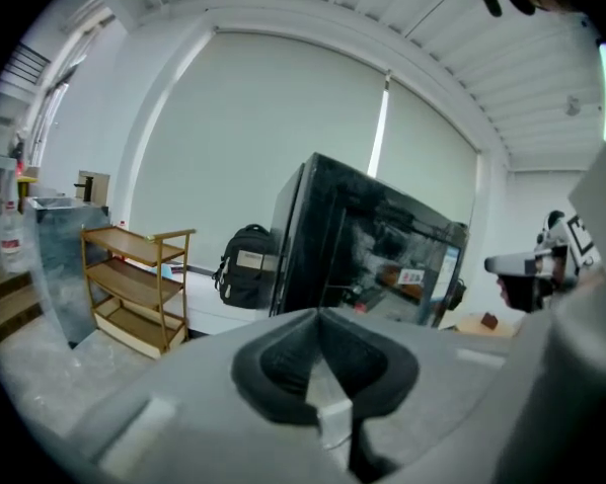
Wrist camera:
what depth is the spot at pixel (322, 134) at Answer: approx. 1012 mm
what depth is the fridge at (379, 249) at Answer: approx. 166 mm
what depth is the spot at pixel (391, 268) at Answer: approx. 177 mm
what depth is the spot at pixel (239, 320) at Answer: approx. 970 mm
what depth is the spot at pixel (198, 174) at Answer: approx. 929 mm
